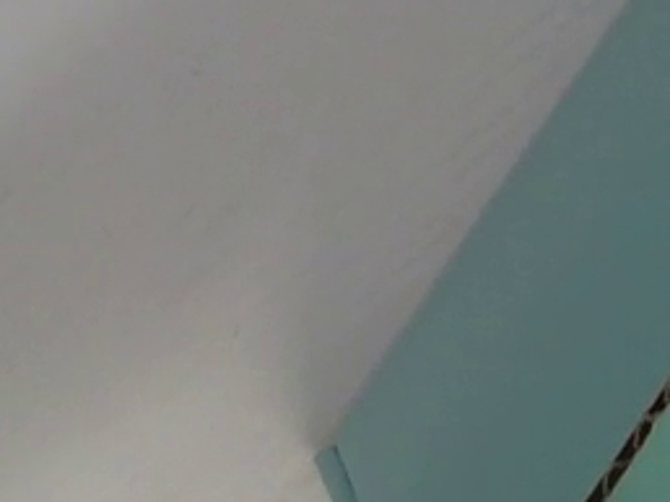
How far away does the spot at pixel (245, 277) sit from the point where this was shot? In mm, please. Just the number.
226
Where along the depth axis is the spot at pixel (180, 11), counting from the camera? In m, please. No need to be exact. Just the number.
0.23
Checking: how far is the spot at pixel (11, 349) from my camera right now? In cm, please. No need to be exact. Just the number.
23
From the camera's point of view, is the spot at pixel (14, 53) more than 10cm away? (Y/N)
Y
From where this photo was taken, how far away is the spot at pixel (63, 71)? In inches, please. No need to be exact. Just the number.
9
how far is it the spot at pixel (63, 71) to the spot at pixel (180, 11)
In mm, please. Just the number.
29
